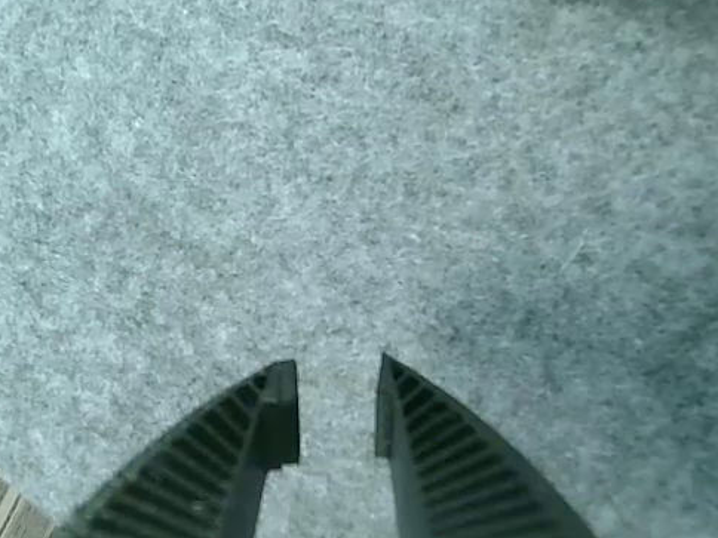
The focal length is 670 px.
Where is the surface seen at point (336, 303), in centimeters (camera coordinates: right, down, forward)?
(-0.6, 0.9, 17.0)

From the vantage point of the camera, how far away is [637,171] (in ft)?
0.484

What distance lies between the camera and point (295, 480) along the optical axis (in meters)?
0.177

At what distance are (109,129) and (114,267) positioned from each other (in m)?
0.039

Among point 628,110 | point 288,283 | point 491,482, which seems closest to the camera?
point 491,482

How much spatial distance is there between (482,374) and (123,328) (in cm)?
10.2

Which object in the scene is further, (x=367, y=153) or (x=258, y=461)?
(x=367, y=153)

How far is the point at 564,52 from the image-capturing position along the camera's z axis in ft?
0.492

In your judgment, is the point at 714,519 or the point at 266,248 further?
the point at 266,248

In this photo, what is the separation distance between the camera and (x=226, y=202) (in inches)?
6.99

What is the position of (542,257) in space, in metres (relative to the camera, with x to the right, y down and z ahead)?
(0.042, -0.003, 0.154)

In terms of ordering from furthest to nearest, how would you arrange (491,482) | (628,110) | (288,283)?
(288,283) → (628,110) → (491,482)

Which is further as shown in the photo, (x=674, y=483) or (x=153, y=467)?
(x=674, y=483)

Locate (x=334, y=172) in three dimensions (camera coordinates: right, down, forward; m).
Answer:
(-0.006, -0.024, 0.168)

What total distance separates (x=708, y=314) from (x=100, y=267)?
0.156 m

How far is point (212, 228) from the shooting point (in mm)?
179

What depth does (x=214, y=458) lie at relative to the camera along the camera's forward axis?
100 mm

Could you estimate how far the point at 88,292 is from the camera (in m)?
0.193

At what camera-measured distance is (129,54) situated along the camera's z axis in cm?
18.3

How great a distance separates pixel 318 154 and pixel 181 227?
0.044m

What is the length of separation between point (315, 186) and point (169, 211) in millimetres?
43

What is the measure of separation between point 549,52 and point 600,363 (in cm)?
7.0

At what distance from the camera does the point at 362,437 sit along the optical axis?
0.170 m
